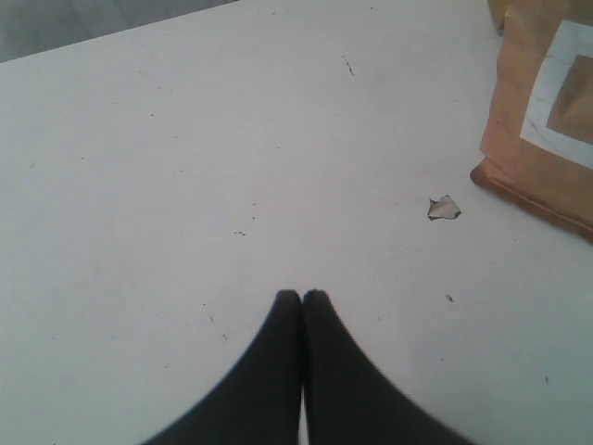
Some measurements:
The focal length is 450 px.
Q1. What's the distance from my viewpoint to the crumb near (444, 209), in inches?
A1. 12.3in

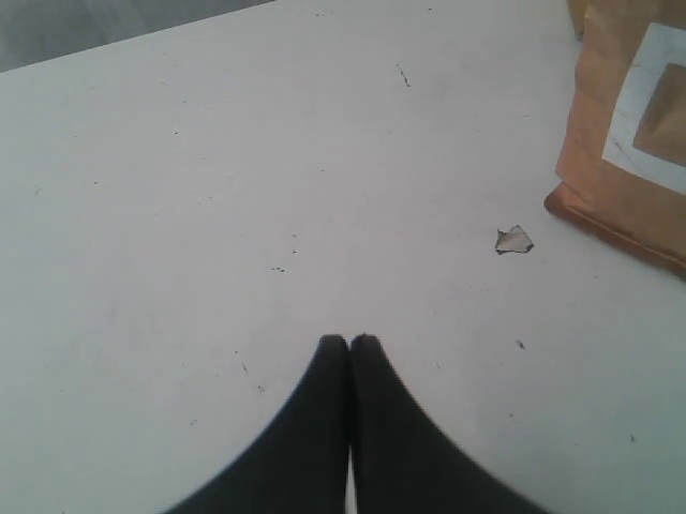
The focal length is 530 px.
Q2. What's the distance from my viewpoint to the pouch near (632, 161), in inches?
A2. 9.9in

